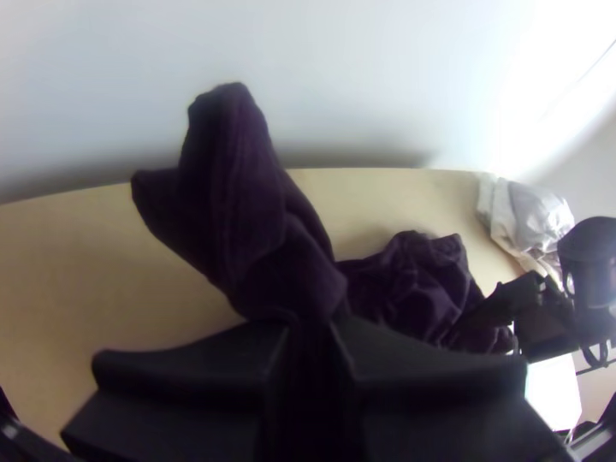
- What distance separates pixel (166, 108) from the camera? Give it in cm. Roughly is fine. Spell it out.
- Thirty-five centimetres.
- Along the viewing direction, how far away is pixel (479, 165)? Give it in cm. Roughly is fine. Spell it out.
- Ninety-two centimetres.
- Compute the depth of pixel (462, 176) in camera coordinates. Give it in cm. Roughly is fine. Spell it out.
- Sixty centimetres.
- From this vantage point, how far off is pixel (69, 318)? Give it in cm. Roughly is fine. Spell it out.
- Twenty-two centimetres.
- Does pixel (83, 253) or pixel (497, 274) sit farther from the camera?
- Pixel (497, 274).
